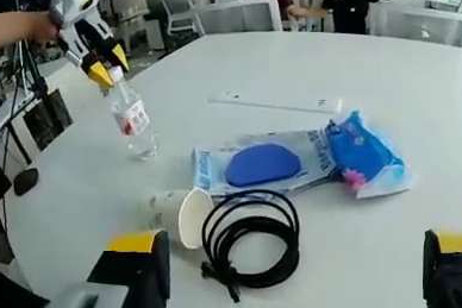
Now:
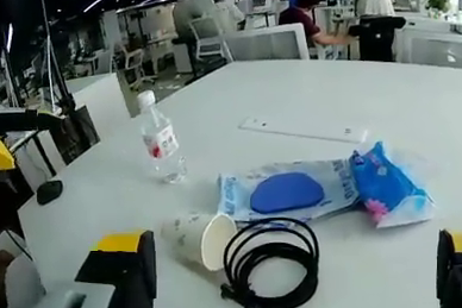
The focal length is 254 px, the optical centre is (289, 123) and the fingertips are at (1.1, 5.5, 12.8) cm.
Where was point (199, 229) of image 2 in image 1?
[175, 205]
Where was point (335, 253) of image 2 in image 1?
[314, 225]
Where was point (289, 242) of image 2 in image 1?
[268, 215]
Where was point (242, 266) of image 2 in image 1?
[221, 243]
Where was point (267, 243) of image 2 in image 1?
[245, 217]
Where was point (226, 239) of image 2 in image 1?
[203, 215]
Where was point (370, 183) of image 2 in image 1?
[347, 153]
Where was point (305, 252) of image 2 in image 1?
[285, 226]
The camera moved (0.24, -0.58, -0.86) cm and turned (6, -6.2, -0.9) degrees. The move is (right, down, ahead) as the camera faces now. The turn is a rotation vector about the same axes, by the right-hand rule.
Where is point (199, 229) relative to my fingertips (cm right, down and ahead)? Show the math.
In image 1: (175, 205)
Lens distortion: too large to triangulate
Depth by eye ≈ 27.8 cm
Right of the camera ≈ -11.1 cm
Down from the camera ≈ 13.0 cm
Offset = (right, down, depth) − fingertips = (-11.1, 13.0, 27.8) − (1.1, 5.5, 12.8) = (-12.2, 7.5, 15.0) cm
Between the fingers? no
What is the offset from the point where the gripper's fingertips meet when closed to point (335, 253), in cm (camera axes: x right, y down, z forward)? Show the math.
In image 1: (314, 225)
Lens distortion: too large to triangulate
Depth by eye ≈ 29.4 cm
Right of the camera ≈ 5.9 cm
Down from the camera ≈ 17.0 cm
Offset = (right, down, depth) − fingertips = (5.9, 17.0, 29.4) − (1.1, 5.5, 12.8) = (4.8, 11.5, 16.6) cm
Between the fingers? no
